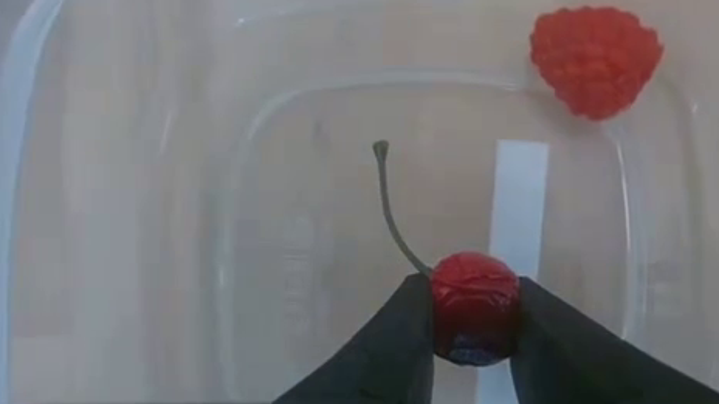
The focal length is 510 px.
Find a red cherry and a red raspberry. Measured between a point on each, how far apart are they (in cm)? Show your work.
Red cherry: at (474, 305), depth ≈ 9.7 cm
Red raspberry: at (595, 58), depth ≈ 10.2 cm
Gap in the image plane ≈ 5.5 cm
Depth gap = 10.2 - 9.7 = 0.5 cm
Total distance = √(gap in the image plane² + depth gap²) = √(5.5² + 0.5²) = 5.5 cm
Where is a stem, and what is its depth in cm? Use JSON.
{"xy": [389, 205], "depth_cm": 13.0}
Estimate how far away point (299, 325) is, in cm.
13.4
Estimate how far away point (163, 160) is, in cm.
13.9
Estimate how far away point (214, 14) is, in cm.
13.7
